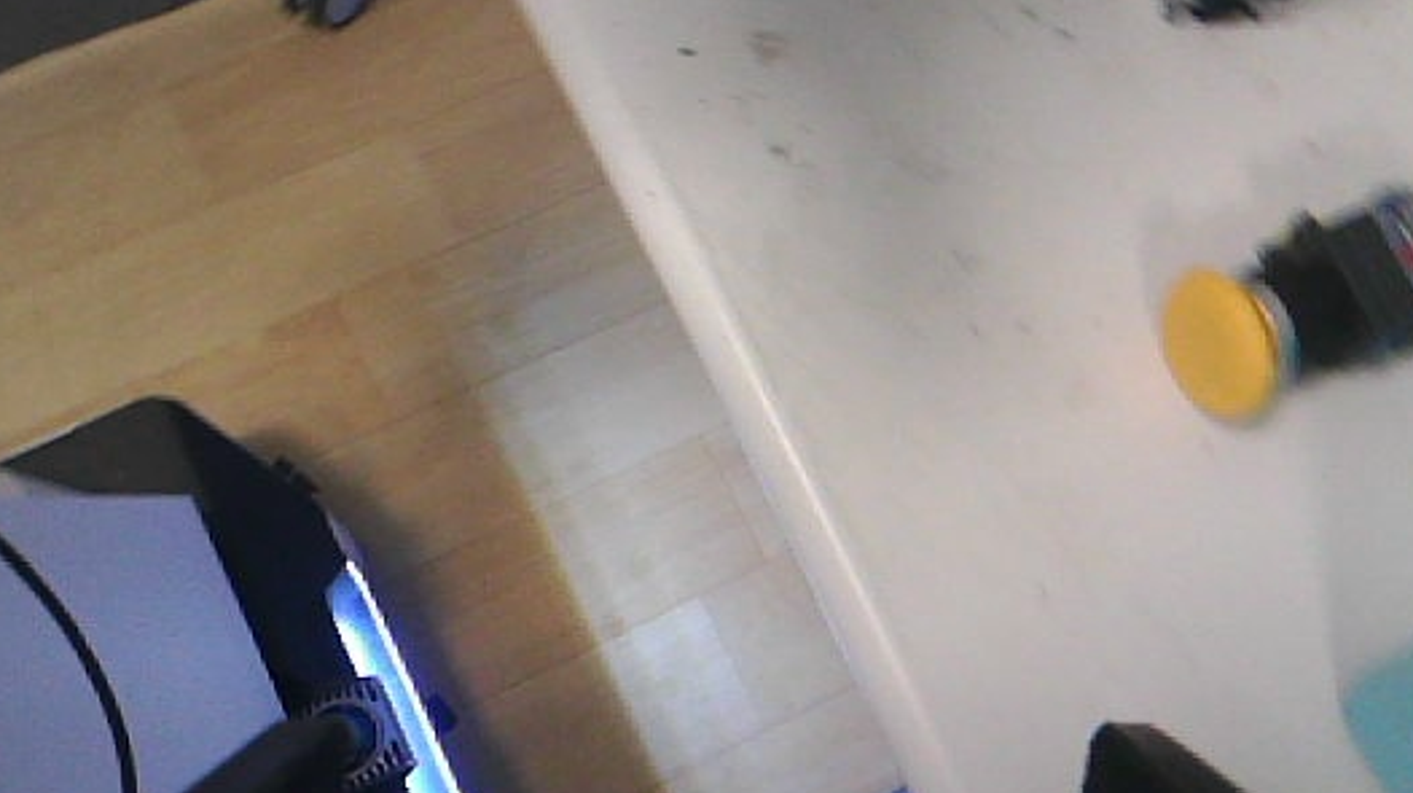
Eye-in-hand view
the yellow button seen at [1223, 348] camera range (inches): 13.3
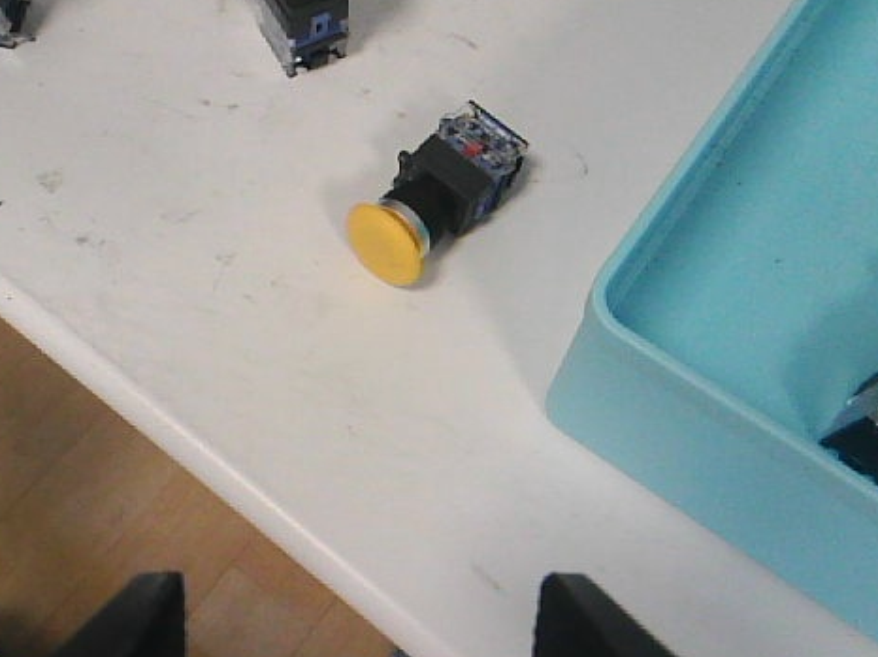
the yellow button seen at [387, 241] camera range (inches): 14.6
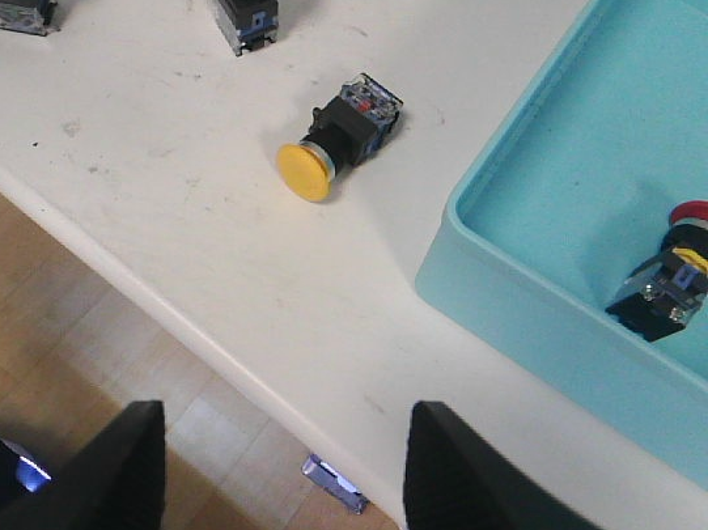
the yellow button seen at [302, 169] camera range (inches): 14.6
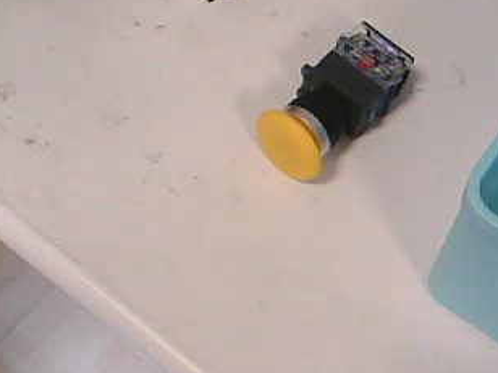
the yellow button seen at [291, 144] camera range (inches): 14.6
